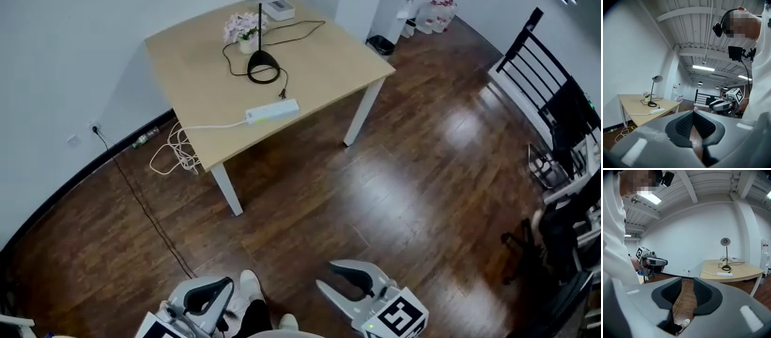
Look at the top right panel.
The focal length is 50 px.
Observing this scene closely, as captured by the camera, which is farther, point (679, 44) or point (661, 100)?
point (679, 44)

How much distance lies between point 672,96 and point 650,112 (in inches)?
75.45

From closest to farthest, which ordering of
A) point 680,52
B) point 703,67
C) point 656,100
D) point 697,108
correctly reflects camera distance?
1. point 656,100
2. point 680,52
3. point 703,67
4. point 697,108

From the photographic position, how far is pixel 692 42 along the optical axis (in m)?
1.639

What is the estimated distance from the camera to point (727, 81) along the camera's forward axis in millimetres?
3796

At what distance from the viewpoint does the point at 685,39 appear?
153.0cm

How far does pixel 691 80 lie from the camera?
15.580 feet

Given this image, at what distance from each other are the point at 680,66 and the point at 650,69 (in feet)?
6.859

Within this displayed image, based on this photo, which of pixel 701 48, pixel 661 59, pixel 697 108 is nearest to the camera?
pixel 661 59

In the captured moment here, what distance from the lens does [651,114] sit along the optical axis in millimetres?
449

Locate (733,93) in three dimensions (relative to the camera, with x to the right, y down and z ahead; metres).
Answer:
(0.237, 0.046, 0.190)

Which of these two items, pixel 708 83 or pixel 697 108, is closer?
pixel 697 108

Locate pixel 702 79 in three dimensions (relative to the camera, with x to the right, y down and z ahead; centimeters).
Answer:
(149.1, -38.9, 449.8)

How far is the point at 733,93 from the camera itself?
18.8cm

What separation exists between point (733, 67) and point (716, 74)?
132.6 centimetres

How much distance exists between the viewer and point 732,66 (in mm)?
2090

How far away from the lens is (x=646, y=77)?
3.756 feet

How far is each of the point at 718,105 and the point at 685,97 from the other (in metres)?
4.598

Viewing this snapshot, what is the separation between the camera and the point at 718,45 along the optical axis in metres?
1.371

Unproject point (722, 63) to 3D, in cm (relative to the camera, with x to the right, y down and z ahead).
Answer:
(193.7, -114.5, 223.0)

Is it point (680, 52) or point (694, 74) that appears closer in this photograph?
point (680, 52)

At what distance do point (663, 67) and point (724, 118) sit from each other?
6.588 feet

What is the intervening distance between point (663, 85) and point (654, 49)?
119.3 centimetres
